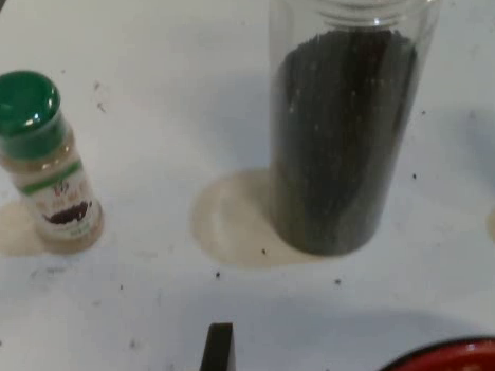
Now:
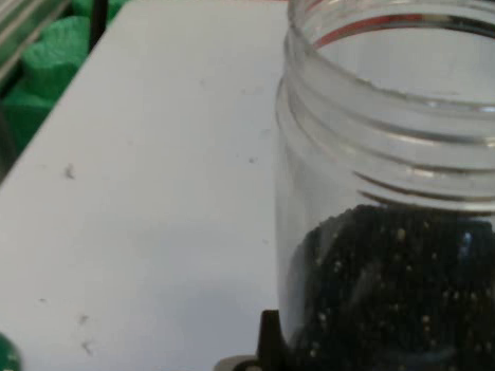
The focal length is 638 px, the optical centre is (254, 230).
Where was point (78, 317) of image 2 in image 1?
[94, 84]
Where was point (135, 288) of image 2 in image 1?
[138, 64]
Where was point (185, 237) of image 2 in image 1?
[179, 24]
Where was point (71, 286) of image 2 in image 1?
[86, 61]
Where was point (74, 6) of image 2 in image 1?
out of view
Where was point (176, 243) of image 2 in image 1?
[171, 29]
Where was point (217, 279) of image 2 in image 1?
[204, 60]
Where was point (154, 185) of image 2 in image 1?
out of view
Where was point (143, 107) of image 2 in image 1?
out of view
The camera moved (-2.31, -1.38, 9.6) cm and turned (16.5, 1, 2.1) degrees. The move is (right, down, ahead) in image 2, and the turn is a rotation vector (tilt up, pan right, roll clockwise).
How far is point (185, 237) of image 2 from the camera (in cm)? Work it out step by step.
Same point in image 1: (179, 24)
Lens distortion: small
Corrected for the turn = (179, 24) rotated by (-16.5, -1, -2.1) degrees = (168, 217)
Parallax in y = 217 - 237 = -20 px
Pixels from centre = 217 - 230 = -13 px
Depth = (focal length * move down - pixels from centre * move ahead) / parallax = (638 * (-1.38) - (-13) * 9.6) / (-20) = (-880.44 - (-124.8)) / (-20) = -755.64 / (-20) = 37.8 cm
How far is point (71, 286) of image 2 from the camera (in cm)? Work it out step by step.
Same point in image 1: (86, 61)
Lens distortion: small
Corrected for the turn = (86, 61) rotated by (-16.5, -1, -2.1) degrees = (77, 254)
Parallax in y = 254 - 286 = -32 px
Pixels from centre = 254 - 230 = 24 px
Depth = (focal length * move down - pixels from centre * move ahead) / parallax = (638 * (-1.38) - 24 * 9.6) / (-32) = (-880.44 - 230.4) / (-32) = -1110.84 / (-32) = 34.7 cm
